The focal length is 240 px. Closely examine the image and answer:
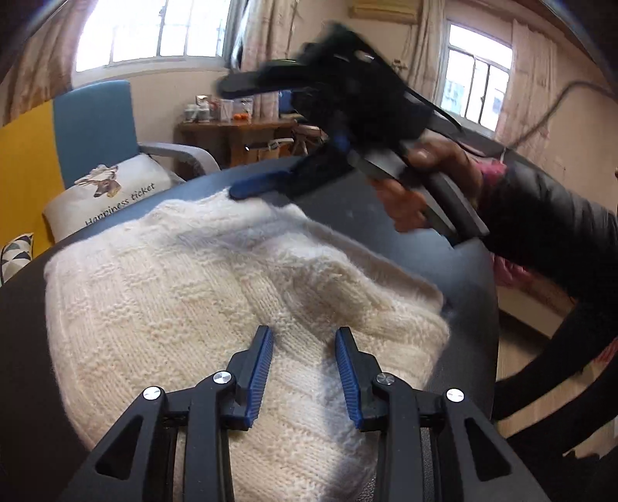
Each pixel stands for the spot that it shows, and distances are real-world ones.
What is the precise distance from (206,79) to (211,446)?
6.045ft

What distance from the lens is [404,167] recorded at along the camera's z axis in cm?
13.6

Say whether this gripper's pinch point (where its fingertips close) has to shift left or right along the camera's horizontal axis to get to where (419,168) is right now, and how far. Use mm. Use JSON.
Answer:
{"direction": "right", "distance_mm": 76}

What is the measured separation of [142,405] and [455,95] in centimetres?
344.9

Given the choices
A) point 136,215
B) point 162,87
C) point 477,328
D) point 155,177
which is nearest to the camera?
point 477,328

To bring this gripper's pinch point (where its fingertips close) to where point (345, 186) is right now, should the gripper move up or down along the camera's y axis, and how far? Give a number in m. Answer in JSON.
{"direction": "up", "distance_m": 0.208}

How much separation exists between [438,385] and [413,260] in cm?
18.1

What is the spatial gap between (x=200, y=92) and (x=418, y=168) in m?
1.71

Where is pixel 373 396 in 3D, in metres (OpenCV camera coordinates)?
(0.026, 0.049, 0.080)

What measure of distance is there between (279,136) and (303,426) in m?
1.63

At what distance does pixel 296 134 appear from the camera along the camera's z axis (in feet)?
4.90

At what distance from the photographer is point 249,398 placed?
0.268ft

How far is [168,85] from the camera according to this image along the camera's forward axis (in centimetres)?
95.3

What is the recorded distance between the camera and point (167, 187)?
2.384ft

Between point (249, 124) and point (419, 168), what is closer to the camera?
point (419, 168)

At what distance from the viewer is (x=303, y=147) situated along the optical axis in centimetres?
161.8

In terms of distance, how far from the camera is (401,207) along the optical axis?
141 millimetres

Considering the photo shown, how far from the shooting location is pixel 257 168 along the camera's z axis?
1.694ft

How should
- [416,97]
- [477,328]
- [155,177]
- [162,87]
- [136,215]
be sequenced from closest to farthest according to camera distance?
[416,97]
[477,328]
[136,215]
[155,177]
[162,87]

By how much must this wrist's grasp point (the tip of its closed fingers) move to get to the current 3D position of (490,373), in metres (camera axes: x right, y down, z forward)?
(0.196, 0.077, 0.045)

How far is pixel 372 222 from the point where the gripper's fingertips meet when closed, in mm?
284

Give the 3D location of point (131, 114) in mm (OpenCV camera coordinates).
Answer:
(-788, -693, 689)

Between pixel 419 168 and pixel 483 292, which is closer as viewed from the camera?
pixel 419 168

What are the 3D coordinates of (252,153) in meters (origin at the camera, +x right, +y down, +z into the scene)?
(-0.295, -0.632, 1.194)

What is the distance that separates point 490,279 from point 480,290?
2.10 inches

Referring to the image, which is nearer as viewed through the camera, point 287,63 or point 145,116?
point 287,63

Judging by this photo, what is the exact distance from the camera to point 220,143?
132.4 cm
